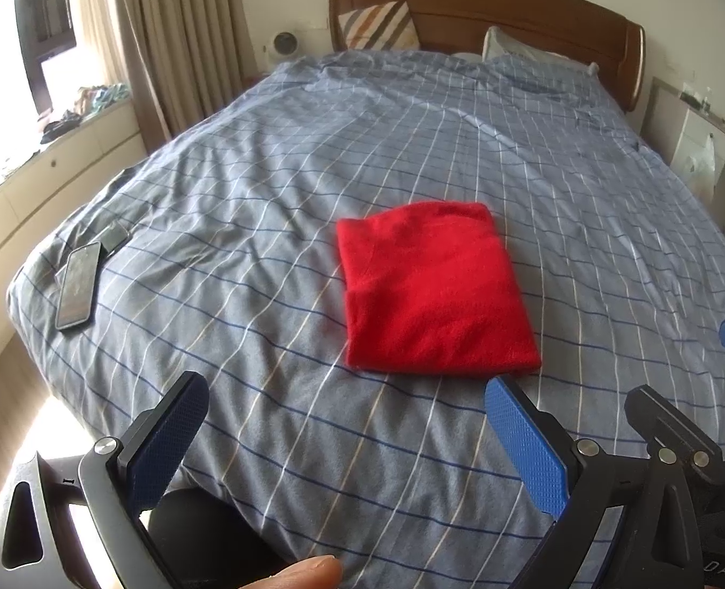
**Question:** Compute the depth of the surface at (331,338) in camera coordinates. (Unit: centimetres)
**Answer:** approximately 32 centimetres

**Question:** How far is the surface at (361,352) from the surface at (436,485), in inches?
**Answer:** approximately 5 inches

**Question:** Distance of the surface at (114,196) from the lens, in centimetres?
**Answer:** approximately 50 centimetres

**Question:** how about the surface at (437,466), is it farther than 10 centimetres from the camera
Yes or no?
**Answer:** yes

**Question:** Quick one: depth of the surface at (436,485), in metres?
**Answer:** approximately 0.23 metres

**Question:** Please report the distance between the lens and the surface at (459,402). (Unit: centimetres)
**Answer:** approximately 28 centimetres

